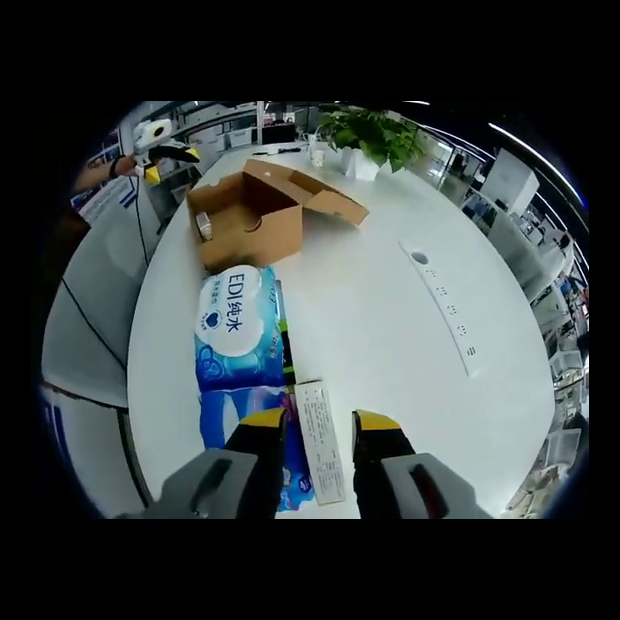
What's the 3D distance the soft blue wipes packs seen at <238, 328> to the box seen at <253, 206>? ~35.0 centimeters
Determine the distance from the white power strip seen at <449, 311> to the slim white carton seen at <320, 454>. ~30.6 centimeters
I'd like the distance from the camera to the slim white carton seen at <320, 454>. ~12.2 centimeters
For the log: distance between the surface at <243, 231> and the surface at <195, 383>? ~20.6 centimeters
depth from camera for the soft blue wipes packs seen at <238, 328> ~15.7 centimeters
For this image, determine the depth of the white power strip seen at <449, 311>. ~27.2 centimeters
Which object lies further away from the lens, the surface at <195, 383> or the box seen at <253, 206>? the box seen at <253, 206>
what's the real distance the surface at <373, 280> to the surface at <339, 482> ~27.4 centimeters
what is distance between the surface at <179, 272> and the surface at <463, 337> ~53.6 centimeters
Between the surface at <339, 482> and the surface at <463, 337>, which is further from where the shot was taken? the surface at <463, 337>
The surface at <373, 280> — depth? ~28.1 centimeters
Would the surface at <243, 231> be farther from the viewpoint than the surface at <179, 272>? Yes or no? no
